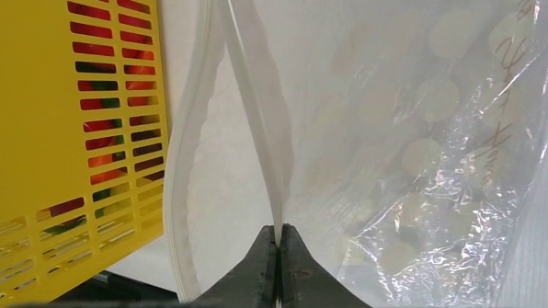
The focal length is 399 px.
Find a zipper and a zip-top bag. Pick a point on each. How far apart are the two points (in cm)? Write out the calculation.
Zipper: at (256, 99), depth ~ 36.9 cm
Zip-top bag: at (436, 118), depth ~ 29.1 cm
Offset in the image plane ~ 14.0 cm
Depth offset = 36.9 - 29.1 = 7.8 cm
Total distance = sqrt(offset in the image plane**2 + depth offset**2) = sqrt(14.0**2 + 7.8**2) = 16.0 cm
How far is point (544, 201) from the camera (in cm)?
26.3
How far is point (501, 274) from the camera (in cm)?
28.7
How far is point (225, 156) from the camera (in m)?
0.40
